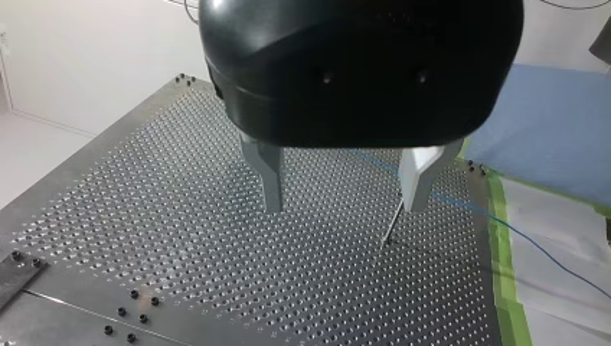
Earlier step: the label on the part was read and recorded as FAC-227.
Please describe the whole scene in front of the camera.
A gripper with a dark rounded body and two pale fingers is held above a grey surface covered in rows of small holes. A thin rod stands at a slant near one finger, and a blue cable runs across the surface. Green tape, white sheets and a blue panel are on the right.

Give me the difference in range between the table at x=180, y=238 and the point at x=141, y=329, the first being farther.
143 millimeters

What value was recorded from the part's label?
FAC-227

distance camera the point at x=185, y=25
1573 millimeters

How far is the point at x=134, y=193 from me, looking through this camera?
757 millimeters

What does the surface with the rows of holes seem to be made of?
Grey metal

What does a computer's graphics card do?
It produces the images that are shown on the screen.

